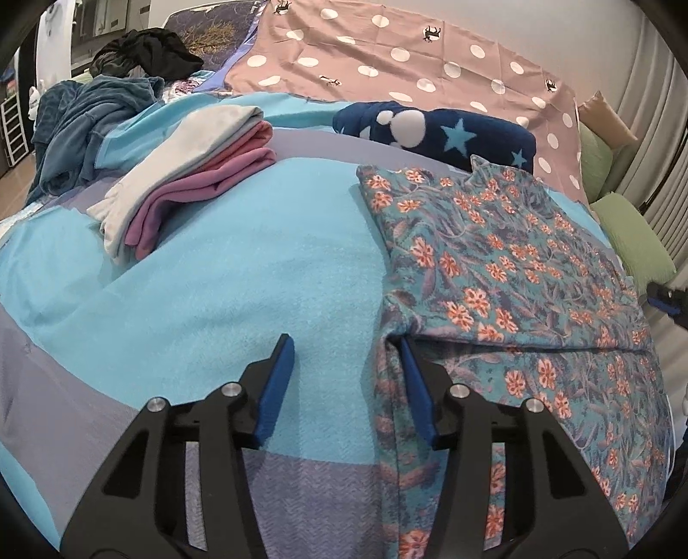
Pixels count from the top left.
depth of the navy star-patterned garment located at (434, 133)
(Unit: centimetres)
~34.0 cm
Which is nearer in depth, point (177, 315) or point (348, 125)?
point (177, 315)
Depth reading at point (260, 121)? (Unit: centimetres)
~24.3 cm
Please tell me the depth of point (516, 280) as seen from the camera. (Unit: centimetres)
~17.2 cm
